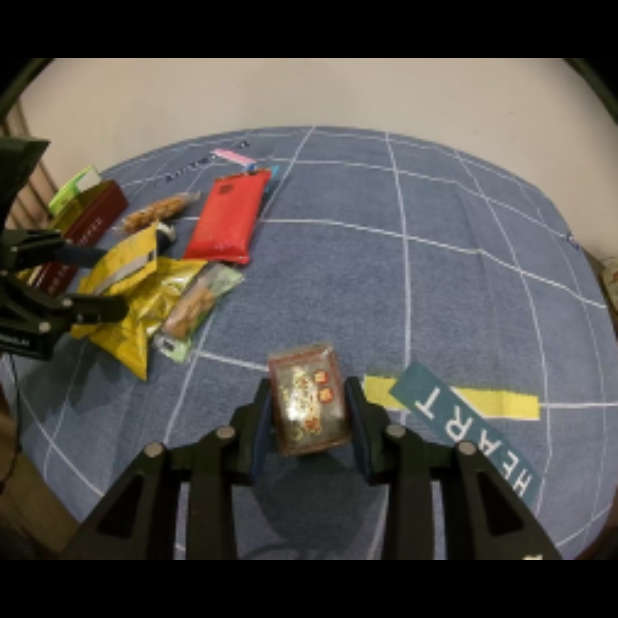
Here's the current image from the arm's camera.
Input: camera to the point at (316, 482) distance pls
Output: I'd estimate 9.8 cm.
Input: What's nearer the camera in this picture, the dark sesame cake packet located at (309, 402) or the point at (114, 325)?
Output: Pretty sure it's the dark sesame cake packet located at (309, 402).
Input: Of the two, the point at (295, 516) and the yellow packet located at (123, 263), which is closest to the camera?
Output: The point at (295, 516) is closest.
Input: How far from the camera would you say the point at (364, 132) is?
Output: About 32.3 cm from the camera.
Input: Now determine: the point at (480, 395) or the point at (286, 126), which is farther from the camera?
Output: Looks like the point at (286, 126).
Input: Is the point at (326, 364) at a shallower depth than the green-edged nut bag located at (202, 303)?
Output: Yes.
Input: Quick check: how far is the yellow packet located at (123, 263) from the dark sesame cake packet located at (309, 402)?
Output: Somewhere around 15.9 cm.
